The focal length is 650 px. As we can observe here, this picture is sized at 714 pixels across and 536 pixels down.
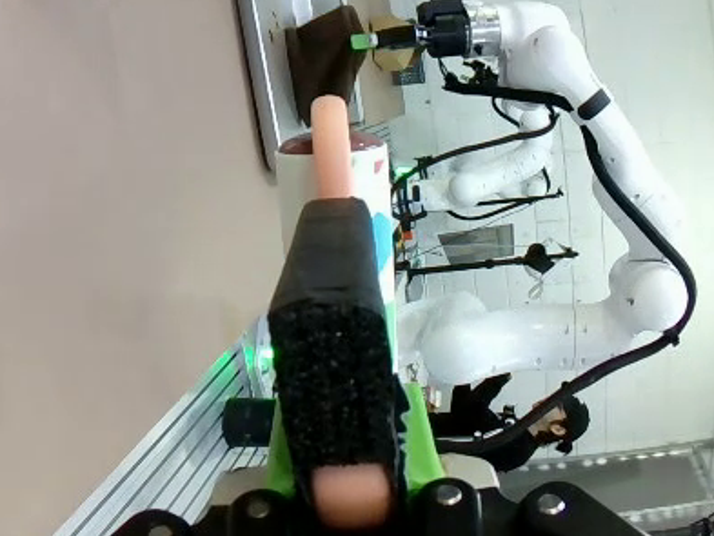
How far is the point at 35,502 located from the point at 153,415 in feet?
0.524

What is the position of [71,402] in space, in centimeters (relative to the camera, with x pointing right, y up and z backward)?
(-19.1, -9.1, -40.7)

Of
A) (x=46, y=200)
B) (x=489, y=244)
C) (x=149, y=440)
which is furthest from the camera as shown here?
(x=489, y=244)

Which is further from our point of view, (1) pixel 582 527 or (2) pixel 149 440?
(2) pixel 149 440

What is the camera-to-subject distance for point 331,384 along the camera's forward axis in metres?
0.098

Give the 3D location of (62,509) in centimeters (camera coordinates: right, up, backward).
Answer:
(-19.2, -16.0, -38.3)

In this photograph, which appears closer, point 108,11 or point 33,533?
point 33,533

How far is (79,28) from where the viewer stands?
0.440m

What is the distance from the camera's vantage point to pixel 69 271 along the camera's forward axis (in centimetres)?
41.9

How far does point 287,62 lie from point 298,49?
0.085ft

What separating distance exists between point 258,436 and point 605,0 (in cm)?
368.0

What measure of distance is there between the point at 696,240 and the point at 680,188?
35.5 cm

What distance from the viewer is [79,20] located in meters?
0.438

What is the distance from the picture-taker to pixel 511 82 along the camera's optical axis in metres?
0.926

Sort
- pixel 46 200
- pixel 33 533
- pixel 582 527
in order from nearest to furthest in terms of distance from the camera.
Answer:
pixel 582 527, pixel 33 533, pixel 46 200

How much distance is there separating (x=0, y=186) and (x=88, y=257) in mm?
100

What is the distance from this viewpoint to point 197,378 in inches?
23.44

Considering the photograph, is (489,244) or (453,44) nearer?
(453,44)

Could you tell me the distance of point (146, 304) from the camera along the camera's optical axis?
52.0cm

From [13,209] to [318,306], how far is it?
343mm

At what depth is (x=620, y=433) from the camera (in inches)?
171.01

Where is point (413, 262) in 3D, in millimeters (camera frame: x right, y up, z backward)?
(253, 24, -2925)

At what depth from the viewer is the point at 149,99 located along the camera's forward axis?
546mm
